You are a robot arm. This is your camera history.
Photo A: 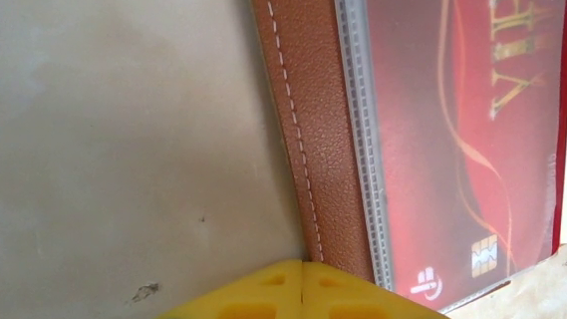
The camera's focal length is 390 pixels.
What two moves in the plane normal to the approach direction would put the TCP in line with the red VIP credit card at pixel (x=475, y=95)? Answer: 3.8 centimeters right, then 4.3 centimeters up.
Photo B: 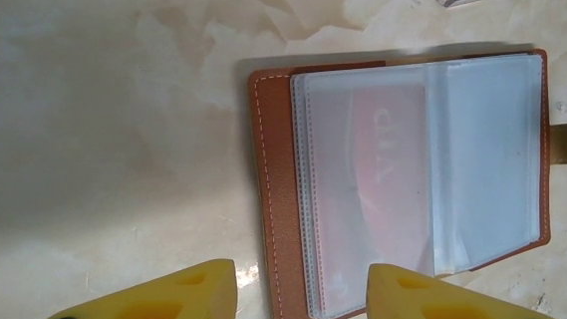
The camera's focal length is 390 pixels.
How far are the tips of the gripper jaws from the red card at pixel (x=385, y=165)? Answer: 7.6 centimeters.
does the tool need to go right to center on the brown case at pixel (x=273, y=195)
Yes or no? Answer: No.
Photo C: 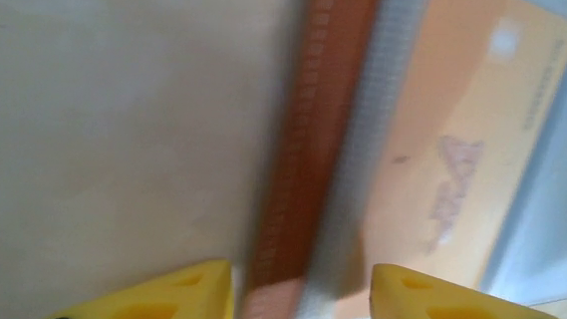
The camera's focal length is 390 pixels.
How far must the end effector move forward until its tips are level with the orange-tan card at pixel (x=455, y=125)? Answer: 1.8 centimeters.
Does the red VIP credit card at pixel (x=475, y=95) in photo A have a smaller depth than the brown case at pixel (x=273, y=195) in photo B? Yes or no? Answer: Yes.
